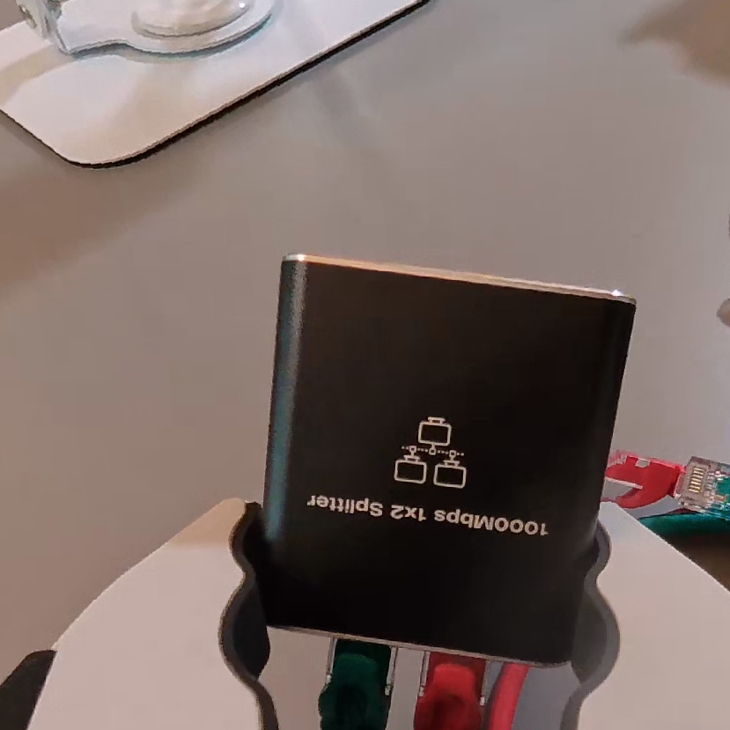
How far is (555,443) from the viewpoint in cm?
10.4

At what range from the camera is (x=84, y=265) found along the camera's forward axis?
1.036ft

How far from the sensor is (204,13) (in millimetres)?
429

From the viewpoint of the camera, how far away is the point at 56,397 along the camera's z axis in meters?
0.264

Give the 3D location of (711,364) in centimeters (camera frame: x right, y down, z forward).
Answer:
(11.2, 0.2, 22.7)

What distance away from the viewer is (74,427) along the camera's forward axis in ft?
0.827

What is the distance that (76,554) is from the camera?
0.701ft

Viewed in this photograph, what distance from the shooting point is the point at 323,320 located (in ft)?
0.361

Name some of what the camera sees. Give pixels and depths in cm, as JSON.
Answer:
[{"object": "red plug", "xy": [442, 720], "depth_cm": 10.5}, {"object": "green plug", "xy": [354, 706], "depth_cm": 10.9}, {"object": "black switch", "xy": [447, 460], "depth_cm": 10.6}]

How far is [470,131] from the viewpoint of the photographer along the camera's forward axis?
0.343 m

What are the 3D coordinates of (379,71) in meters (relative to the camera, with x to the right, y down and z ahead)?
(0.009, -0.130, 0.390)
